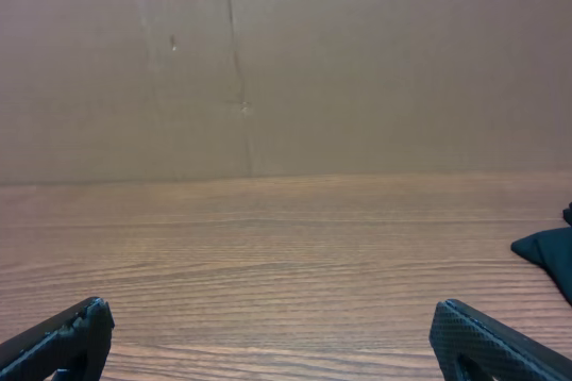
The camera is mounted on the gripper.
Find the left/right offset of the dark garment seen at 570,250 relative to the tips of the gripper. Reply in plain English.
The sideways correction needed to align the end effector with the dark garment seen at 570,250 is 30.9cm right.
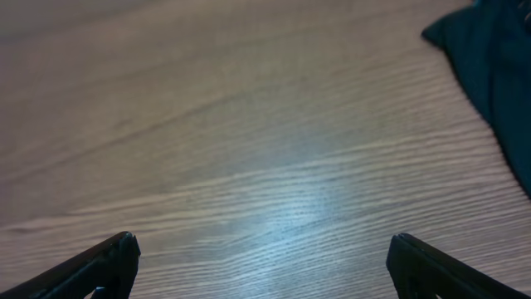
Find the left/right offset of the dark garment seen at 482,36 relative to the tips of the gripper. Reply in plain English.
The sideways correction needed to align the end effector with the dark garment is 27.1cm right.
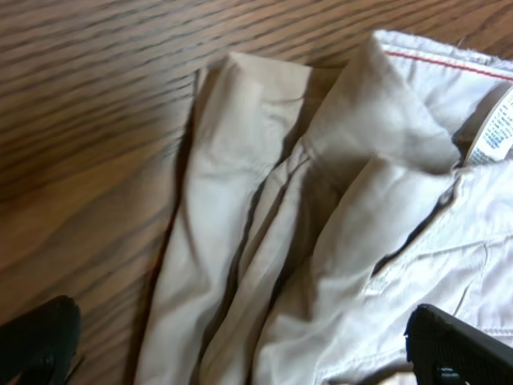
Find the left/right offset of the white tag relative to the tips of the gripper. Reply in plain English.
The sideways correction needed to align the end effector with the white tag is 13.7cm right.
